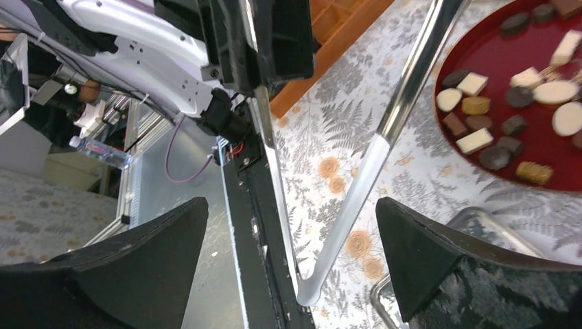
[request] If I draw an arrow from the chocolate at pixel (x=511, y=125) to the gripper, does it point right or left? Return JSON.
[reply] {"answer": "left"}
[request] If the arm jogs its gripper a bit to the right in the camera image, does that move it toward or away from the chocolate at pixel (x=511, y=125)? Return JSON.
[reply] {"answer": "toward"}
